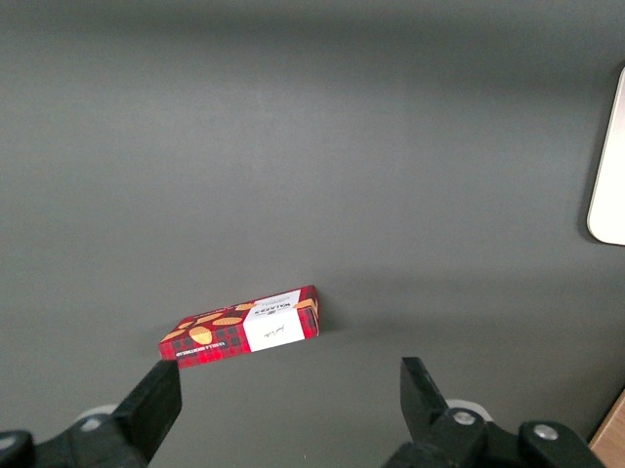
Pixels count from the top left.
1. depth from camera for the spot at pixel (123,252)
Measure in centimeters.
56.5
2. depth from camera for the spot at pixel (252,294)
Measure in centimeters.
57.2
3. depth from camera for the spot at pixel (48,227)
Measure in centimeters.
56.2
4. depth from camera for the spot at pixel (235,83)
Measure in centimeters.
52.3
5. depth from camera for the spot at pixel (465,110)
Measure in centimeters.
52.0
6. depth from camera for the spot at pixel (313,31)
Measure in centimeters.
50.9
